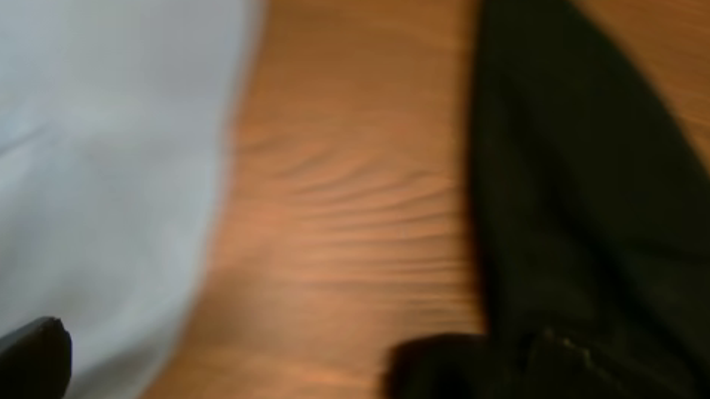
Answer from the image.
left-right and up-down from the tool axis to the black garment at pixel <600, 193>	Right 21 centimeters, then down 8 centimeters.
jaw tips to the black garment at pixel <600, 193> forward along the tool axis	22 centimeters.
